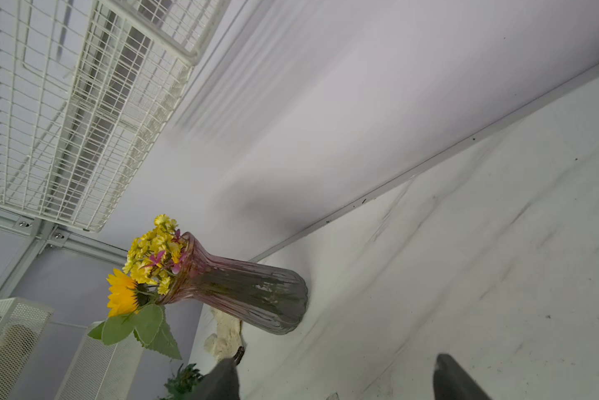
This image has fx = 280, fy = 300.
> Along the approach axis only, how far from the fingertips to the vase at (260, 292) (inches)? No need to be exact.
11 in
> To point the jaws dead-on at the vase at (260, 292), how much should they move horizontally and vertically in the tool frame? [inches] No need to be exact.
Left: 5 in / down: 8 in
